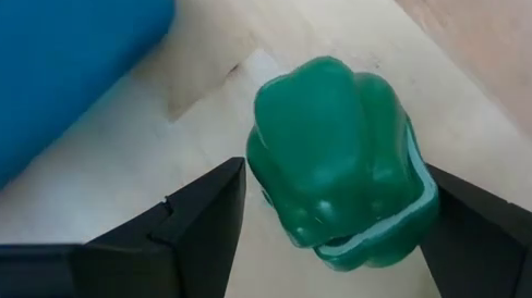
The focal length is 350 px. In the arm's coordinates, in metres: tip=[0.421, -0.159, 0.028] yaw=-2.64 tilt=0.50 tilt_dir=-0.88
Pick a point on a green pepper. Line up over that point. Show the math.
Green pepper: at (340, 157)
Spot straight below the gripper: (325, 173)
Gap right in the picture ≈ 0.004 m
Gap up in the picture ≈ 0.005 m
Picture right, in the arm's axes = (cos(yaw), sin(yaw)) = (cos(-2.64), sin(-2.64)) = (-0.877, -0.481)
Picture up, in the arm's axes = (-sin(yaw), cos(yaw)) = (0.481, -0.877)
Move = gap right × picture right + gap up × picture up = 0.004 × (-0.877, -0.481) + 0.005 × (0.481, -0.877) = (-0.001, -0.006) m
New position = tip + move = (0.421, -0.159) + (-0.001, -0.006) = (0.420, -0.165) m
Length of the move = √((-0.001)² + (-0.006)²) = 0.006 m
Lined up before the move (within 0.02 m)? 0.006 < 0.02, so yes
